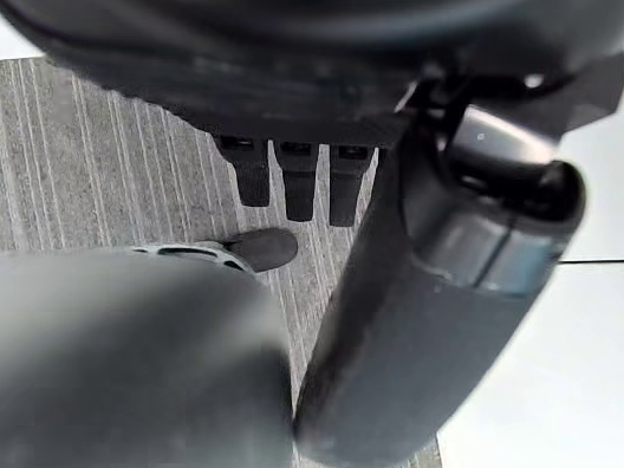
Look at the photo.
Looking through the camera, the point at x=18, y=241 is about sixty-two centimetres away.
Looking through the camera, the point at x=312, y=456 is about nine centimetres away.
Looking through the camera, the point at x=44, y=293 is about eight centimetres away.
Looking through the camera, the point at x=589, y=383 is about twenty-seven centimetres away.
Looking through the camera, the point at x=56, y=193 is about sixty-two centimetres away.
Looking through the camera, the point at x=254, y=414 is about eight centimetres away.
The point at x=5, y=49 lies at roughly fifty-nine centimetres from the camera.
